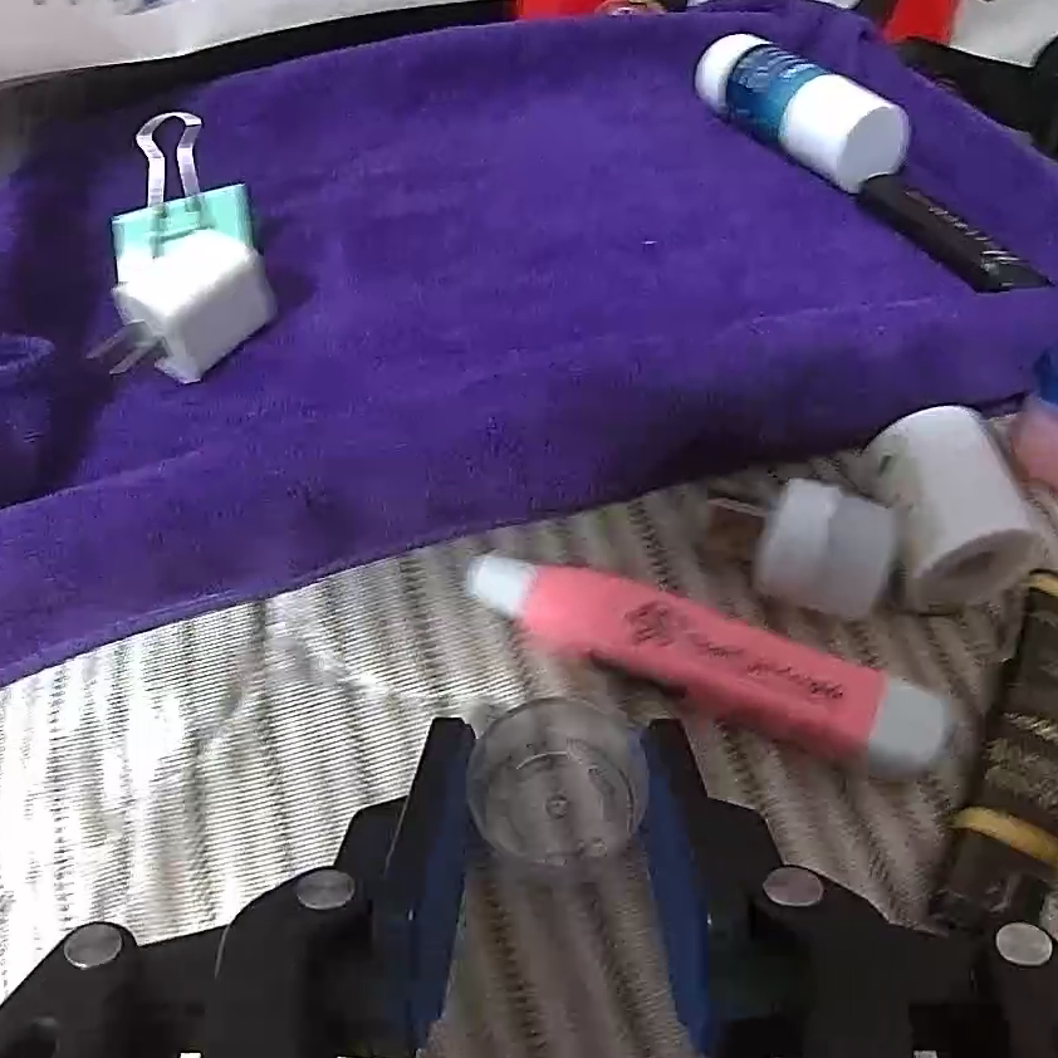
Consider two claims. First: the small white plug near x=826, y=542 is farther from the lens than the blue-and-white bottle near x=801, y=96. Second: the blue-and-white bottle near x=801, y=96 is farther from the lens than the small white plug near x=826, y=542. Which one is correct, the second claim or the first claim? The second claim
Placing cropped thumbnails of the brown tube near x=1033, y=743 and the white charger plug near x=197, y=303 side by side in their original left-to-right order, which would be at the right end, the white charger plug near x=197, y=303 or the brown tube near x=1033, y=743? The brown tube
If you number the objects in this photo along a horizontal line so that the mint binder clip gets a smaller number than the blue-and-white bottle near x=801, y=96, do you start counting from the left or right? Left
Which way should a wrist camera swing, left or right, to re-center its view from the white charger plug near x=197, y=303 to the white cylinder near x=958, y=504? Right
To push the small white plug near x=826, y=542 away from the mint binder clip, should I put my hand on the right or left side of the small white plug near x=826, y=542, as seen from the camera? Left
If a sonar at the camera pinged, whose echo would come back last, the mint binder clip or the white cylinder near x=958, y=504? The mint binder clip
